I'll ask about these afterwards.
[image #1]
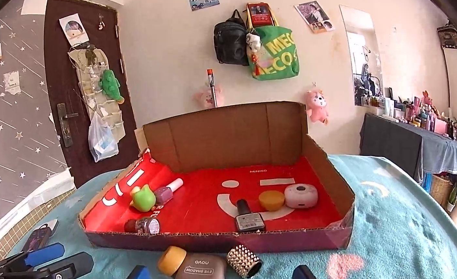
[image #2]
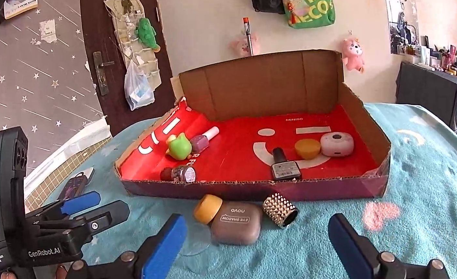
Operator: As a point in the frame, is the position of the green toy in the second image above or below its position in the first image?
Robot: above
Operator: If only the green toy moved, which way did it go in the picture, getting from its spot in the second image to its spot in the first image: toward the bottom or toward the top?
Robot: toward the bottom
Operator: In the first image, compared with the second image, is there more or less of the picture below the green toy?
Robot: less
